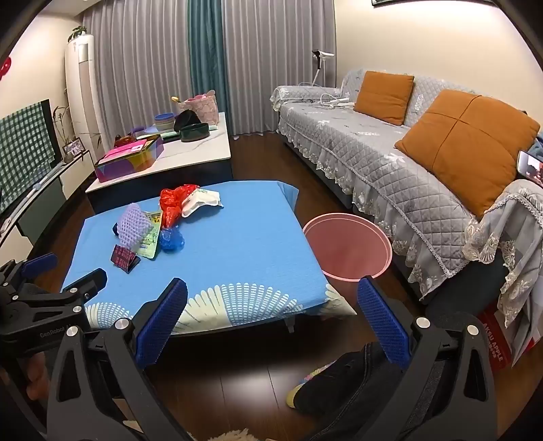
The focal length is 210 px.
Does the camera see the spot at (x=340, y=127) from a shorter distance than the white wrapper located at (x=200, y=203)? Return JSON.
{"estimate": false}
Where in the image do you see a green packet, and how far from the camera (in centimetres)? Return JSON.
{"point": [151, 243], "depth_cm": 44.8}
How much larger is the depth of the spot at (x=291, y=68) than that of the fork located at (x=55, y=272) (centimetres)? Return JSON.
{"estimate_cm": null}
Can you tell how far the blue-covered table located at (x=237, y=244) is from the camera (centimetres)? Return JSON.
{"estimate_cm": 47.2}
